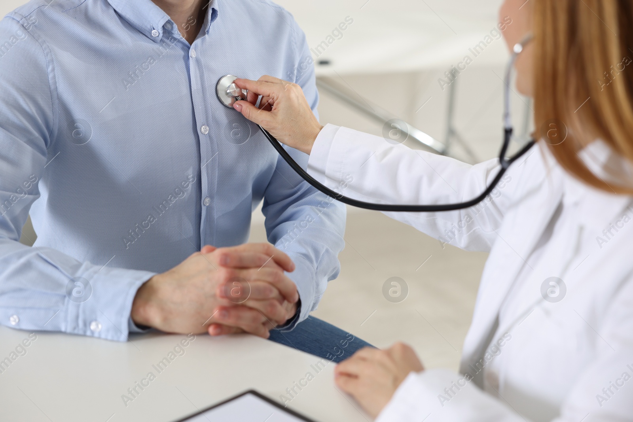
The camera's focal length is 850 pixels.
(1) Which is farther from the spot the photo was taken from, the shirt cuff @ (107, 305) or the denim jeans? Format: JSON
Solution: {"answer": "denim jeans"}
